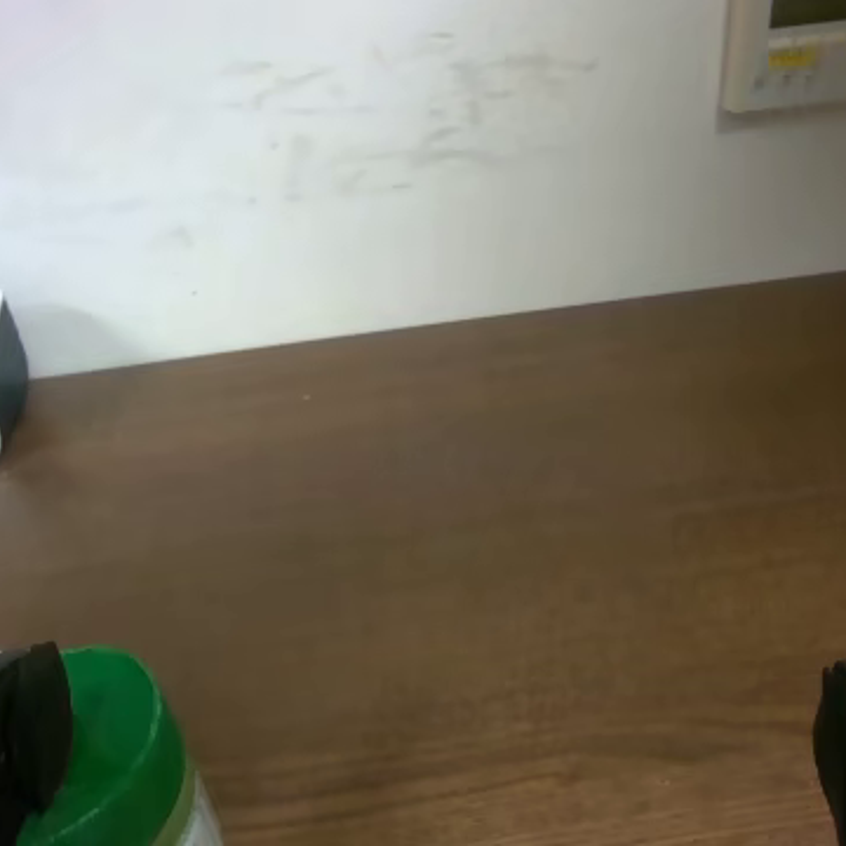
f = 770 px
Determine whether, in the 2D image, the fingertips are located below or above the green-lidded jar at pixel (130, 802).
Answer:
above
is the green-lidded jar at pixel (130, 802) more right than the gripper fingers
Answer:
no
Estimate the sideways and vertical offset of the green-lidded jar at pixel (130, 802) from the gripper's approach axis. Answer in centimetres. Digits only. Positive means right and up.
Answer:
(-7, -9)
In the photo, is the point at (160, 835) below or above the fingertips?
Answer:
below
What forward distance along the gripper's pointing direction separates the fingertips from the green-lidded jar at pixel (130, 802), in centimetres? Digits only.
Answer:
6
